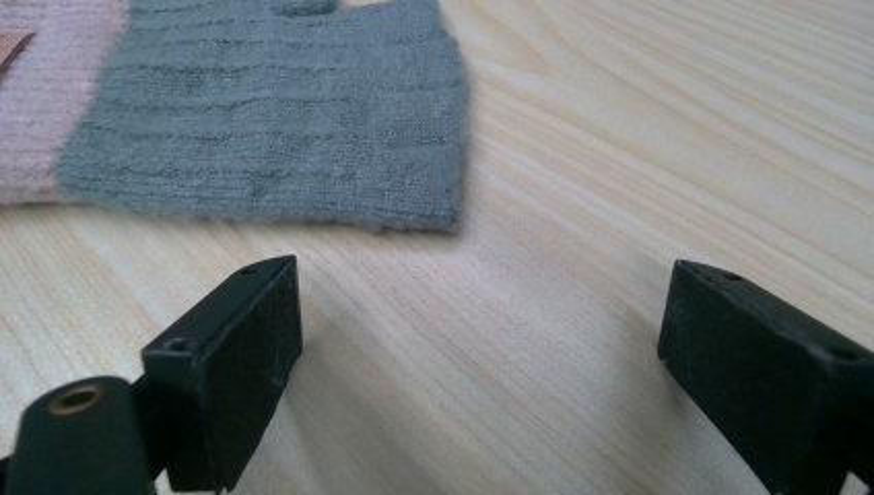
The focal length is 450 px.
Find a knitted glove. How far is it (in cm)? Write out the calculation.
Pixel: (277, 112)
Opposite edges: (87, 114), (462, 114)
Size in pixels = 462 - 87 = 375 px
Physical size ≈ 10.3 cm
Distance = focal length * physical size / size in pixels = 450 * 10.3 / 375 = 12.4 cm
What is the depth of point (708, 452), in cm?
9.2
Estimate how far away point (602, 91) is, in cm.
14.2
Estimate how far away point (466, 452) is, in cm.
9.2
